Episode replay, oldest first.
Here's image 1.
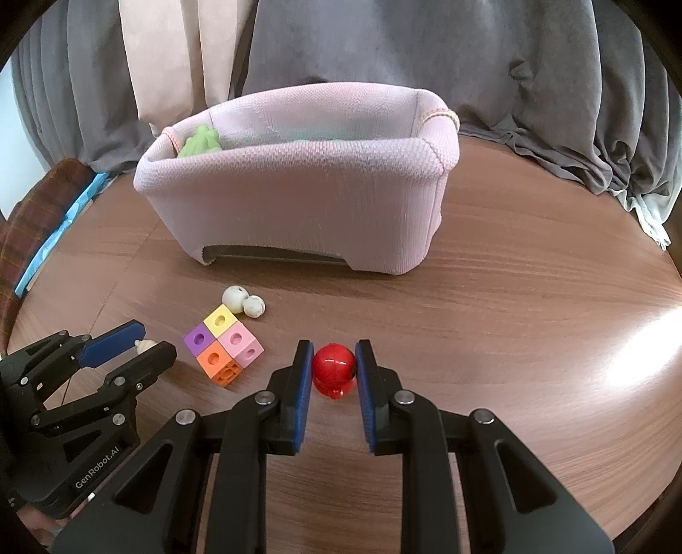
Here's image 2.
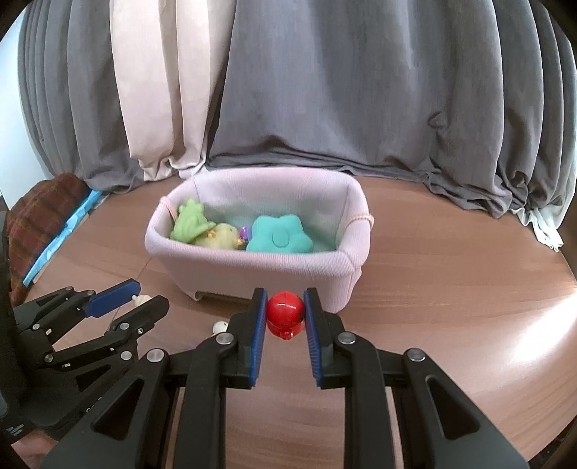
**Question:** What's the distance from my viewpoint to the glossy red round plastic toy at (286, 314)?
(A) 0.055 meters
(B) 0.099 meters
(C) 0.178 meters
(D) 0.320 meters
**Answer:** (B)

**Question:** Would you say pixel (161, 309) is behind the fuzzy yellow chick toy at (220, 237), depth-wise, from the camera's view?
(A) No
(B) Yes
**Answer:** (A)

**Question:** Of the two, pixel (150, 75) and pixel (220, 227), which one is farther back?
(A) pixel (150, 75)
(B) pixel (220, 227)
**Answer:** (A)

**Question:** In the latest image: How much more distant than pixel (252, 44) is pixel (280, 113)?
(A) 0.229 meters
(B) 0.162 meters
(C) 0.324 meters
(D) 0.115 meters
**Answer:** (D)

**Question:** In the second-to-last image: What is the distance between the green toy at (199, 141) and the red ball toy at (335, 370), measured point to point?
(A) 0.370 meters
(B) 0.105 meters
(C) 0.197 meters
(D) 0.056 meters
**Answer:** (C)

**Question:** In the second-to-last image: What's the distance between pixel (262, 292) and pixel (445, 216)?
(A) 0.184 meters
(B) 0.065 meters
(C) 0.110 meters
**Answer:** (A)

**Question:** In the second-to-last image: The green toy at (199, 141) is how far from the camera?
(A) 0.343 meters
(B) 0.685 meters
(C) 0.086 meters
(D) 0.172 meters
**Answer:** (D)

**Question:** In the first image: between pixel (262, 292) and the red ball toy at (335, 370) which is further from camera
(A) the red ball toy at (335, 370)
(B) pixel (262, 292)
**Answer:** (B)

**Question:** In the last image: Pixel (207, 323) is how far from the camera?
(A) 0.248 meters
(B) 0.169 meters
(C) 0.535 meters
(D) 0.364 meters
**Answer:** (A)

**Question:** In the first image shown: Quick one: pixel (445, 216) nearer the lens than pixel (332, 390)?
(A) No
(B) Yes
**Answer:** (A)

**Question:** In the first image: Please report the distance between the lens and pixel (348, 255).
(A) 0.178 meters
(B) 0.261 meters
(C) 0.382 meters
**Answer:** (A)

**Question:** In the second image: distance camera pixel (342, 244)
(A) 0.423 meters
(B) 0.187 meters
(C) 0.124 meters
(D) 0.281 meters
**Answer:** (B)

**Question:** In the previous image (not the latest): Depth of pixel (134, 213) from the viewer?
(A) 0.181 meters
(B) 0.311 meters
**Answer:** (B)

